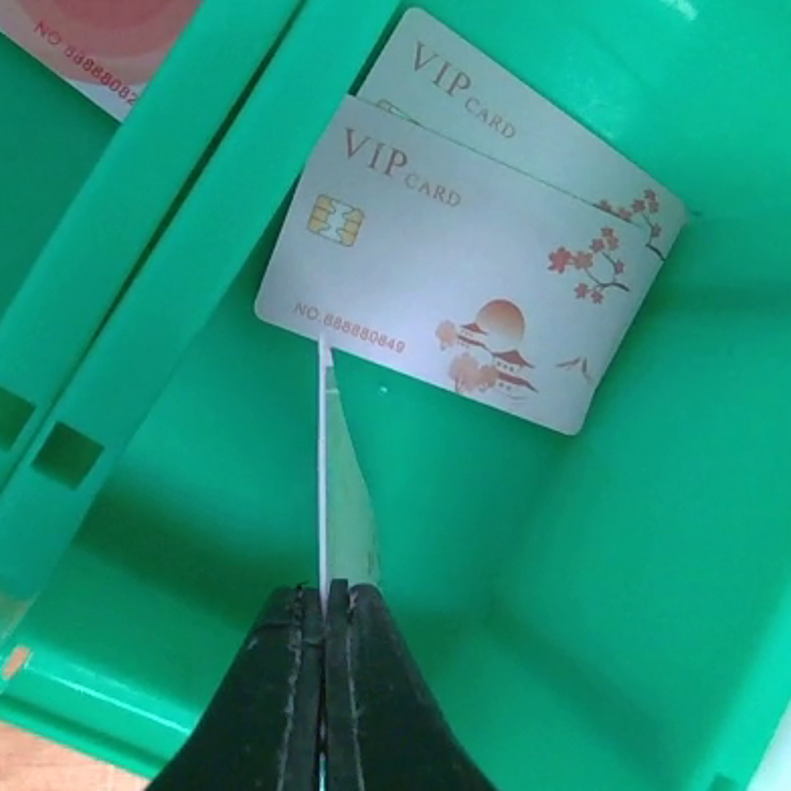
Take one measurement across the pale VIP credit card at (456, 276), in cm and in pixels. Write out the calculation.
Physical size ≈ 5.5 cm
Endpoints: (415, 375), (504, 164)
Size in the image = √((504 - 415)² + (375 - 164)²) = 229 px
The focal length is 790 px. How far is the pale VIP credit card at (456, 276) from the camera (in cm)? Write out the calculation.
Depth = focal length × physical size / size in the image = 790 × 5.5 / 229 = 19.0 cm
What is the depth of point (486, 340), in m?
0.191
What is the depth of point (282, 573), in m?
0.186
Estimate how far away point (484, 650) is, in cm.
19.0
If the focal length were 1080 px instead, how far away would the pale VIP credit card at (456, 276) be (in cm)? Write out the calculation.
Depth = focal length × physical size / size in the image = 1080 × 5.5 / 229 = 25.9 cm
